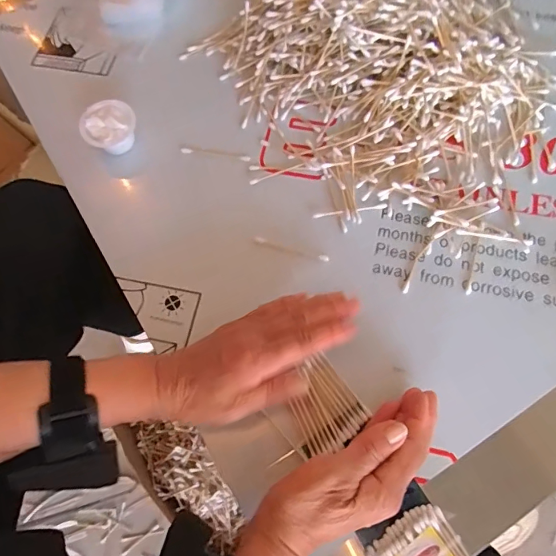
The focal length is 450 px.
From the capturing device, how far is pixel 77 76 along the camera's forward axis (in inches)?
19.51

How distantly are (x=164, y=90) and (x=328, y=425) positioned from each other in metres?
0.384

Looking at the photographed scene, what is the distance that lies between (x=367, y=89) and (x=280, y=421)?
0.330 m

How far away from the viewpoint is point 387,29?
1.405 feet

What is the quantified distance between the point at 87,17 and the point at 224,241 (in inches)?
12.89

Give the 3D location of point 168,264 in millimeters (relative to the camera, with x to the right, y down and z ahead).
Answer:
(-103, -13, 418)

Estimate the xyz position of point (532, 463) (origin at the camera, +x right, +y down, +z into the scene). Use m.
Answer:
(0.197, 0.144, 0.345)

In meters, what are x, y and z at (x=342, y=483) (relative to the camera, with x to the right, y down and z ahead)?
(0.040, 0.128, 0.277)

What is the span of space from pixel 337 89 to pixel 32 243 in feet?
1.181

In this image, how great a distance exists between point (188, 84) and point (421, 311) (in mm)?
341

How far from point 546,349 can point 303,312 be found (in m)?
0.210

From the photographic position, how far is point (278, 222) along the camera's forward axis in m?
0.419

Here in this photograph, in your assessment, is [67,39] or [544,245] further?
[67,39]

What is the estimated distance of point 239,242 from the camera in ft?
1.362

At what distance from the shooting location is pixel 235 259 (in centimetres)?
41.0

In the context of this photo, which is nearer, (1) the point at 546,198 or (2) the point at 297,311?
(2) the point at 297,311

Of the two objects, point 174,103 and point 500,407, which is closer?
point 500,407

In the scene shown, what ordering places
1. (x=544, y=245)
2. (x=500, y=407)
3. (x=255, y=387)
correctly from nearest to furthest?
(x=255, y=387), (x=500, y=407), (x=544, y=245)

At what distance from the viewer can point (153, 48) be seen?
499 millimetres

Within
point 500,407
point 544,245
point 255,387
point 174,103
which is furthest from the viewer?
point 174,103

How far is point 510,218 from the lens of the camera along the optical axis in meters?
0.413

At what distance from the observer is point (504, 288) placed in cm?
39.3

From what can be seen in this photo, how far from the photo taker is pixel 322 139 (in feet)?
1.472
